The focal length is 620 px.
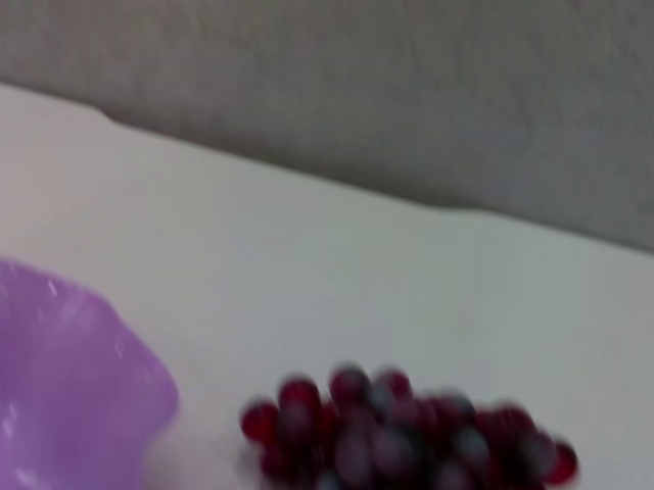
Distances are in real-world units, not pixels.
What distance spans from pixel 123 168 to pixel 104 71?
0.547ft

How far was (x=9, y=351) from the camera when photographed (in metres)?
0.27

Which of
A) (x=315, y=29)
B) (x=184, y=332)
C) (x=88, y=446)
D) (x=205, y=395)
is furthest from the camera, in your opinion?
(x=315, y=29)

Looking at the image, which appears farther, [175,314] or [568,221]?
[568,221]

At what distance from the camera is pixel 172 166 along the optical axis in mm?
546

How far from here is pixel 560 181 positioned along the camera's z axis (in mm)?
525

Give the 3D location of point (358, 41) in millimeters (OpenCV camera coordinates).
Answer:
(21, -174, 526)

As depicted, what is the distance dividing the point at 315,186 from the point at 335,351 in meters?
0.24

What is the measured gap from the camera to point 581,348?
0.39 meters

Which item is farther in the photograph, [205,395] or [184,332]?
[184,332]

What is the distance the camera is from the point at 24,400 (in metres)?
0.27

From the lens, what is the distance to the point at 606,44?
1.526 feet

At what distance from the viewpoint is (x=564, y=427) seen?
323 millimetres

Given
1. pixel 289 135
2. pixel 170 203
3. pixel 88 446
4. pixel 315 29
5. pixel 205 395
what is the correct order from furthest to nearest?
pixel 289 135 > pixel 315 29 > pixel 170 203 > pixel 205 395 > pixel 88 446

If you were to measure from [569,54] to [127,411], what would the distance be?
0.41 meters

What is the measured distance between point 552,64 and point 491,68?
0.151ft

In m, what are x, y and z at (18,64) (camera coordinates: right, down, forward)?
(-0.340, -0.196, 0.674)

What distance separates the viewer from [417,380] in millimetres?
338

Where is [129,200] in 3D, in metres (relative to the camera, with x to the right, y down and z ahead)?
(-0.157, -0.035, 0.476)

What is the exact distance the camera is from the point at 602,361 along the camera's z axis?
0.38m

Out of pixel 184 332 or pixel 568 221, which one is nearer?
pixel 184 332

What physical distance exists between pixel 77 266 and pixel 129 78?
0.31m

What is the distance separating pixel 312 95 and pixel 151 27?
0.17 metres
